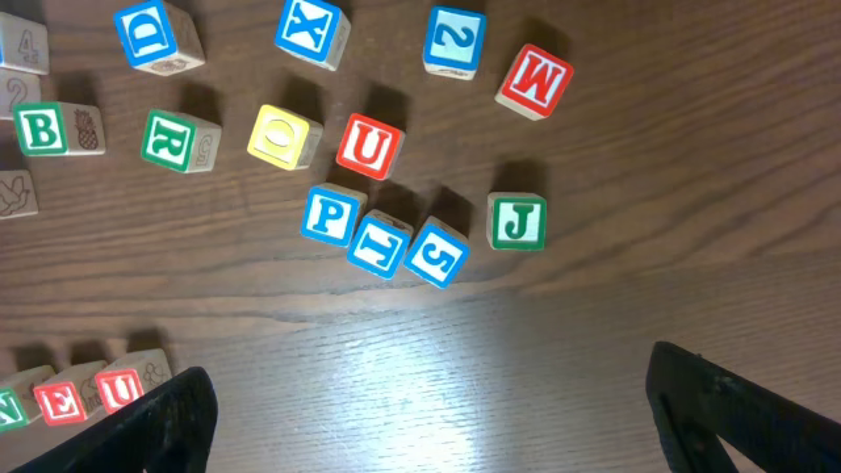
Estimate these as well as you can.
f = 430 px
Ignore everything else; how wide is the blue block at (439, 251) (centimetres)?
About 3.1 centimetres.

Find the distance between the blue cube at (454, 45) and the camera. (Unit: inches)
About 9.0 inches.

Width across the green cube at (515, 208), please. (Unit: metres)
About 0.033 metres.

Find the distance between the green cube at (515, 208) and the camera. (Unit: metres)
About 0.242 metres.

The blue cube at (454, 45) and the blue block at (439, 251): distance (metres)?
About 0.114 metres.

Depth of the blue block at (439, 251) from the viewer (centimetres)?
About 24.9 centimetres.

